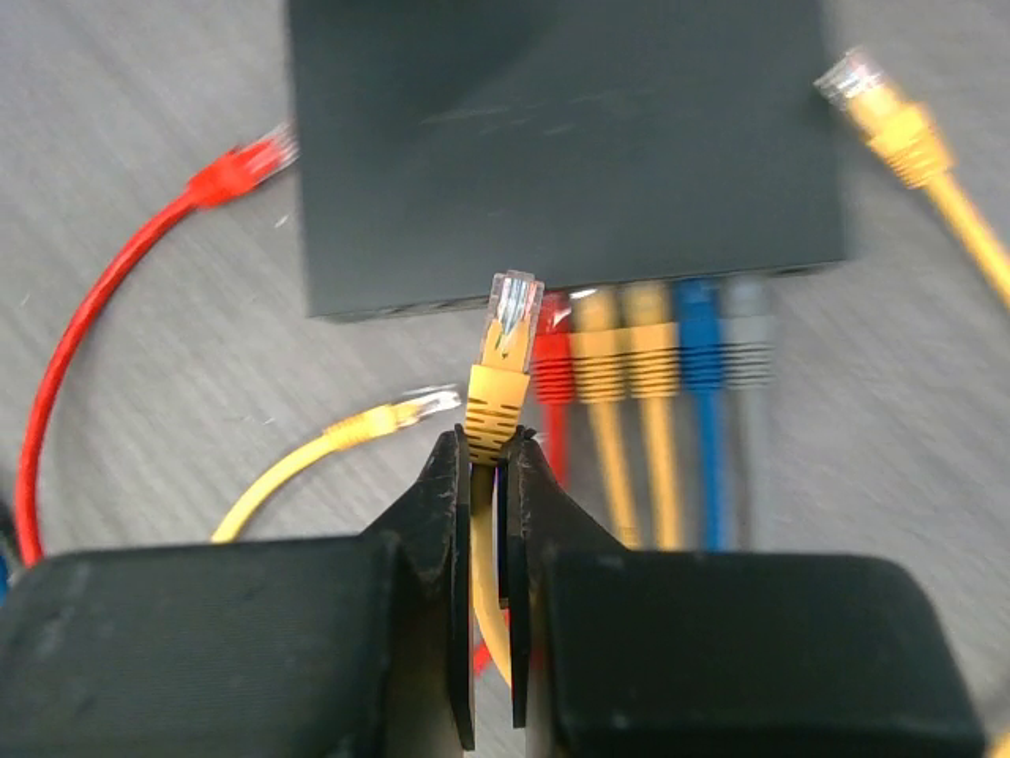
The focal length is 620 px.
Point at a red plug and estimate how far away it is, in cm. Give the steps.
Position in the image: (553, 351)
Edge pixels: (535, 391), (574, 387)
Span in the image = √((574 − 535)² + (391 − 387)²) = 39 px
True span ≈ 1.2 cm
Depth = focal length × true span ÷ span in the image = 620 × 1.2 ÷ 39 = 19.1 cm
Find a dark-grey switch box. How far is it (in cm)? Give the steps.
Position in the image: (579, 142)
Edge pixels: (302, 160), (831, 125)
Span in the image = √((831 − 302)² + (160 − 125)²) = 530 px
True span ≈ 15.1 cm
Depth = focal length × true span ÷ span in the image = 620 × 15.1 ÷ 530 = 17.7 cm
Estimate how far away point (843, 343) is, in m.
0.191
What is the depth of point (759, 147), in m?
0.170
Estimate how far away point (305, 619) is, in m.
0.036
